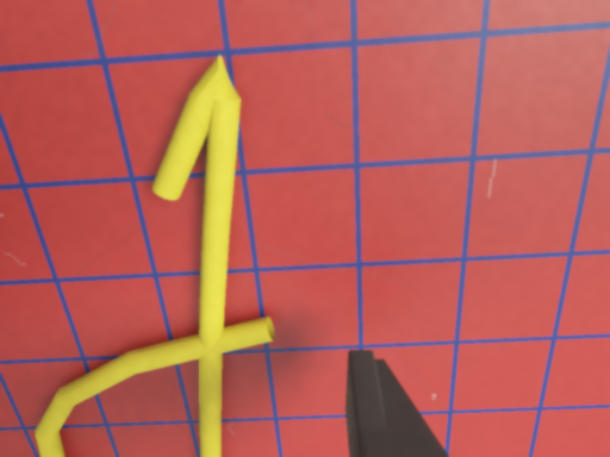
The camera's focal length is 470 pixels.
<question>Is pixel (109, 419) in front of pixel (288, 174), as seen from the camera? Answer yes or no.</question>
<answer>No</answer>
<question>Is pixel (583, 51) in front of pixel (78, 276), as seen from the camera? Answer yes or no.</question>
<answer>Yes</answer>
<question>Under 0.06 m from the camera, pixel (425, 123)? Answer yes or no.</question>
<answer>No</answer>
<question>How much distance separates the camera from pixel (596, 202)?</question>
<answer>Approx. 0.105 m</answer>
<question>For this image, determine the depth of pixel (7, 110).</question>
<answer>Approx. 0.098 m</answer>
